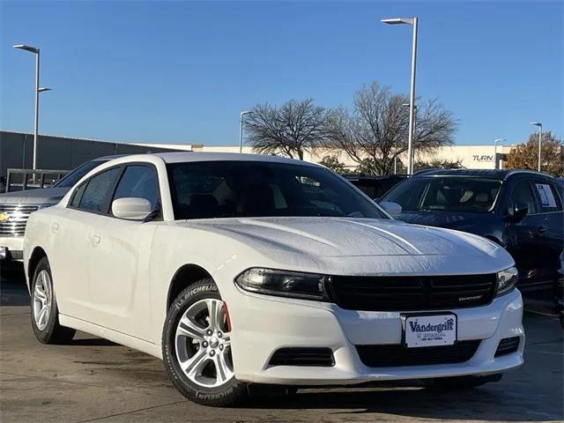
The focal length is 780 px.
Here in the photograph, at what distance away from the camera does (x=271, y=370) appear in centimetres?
418

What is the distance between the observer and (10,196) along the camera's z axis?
10.9 m

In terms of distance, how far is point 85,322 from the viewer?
5.91 m

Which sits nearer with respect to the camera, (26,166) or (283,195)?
(283,195)

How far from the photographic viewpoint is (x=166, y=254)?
4.94m

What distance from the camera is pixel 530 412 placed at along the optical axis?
4.80 metres

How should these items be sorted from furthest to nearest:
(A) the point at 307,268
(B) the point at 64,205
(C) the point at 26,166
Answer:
(C) the point at 26,166 → (B) the point at 64,205 → (A) the point at 307,268

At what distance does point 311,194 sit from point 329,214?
0.93ft

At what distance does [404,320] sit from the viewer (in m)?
4.20

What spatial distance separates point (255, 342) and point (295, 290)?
13.9 inches

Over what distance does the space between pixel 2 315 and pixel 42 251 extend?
1.67 m

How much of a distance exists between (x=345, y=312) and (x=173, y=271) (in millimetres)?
1247

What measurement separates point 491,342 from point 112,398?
2.34 m

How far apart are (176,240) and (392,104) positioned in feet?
127

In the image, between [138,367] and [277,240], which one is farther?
[138,367]

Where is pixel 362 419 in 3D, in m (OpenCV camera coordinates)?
(0.47, 1.20, 4.51)

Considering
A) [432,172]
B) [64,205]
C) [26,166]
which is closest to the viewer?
[64,205]

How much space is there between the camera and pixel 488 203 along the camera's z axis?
8961 mm

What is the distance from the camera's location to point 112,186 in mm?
6172

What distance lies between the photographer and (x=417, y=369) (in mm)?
4258

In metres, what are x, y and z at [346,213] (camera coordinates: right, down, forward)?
(0.48, 0.02, 5.75)

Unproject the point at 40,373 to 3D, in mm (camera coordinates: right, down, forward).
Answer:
(-1717, 1152, 5559)

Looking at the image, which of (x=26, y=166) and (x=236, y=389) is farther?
(x=26, y=166)
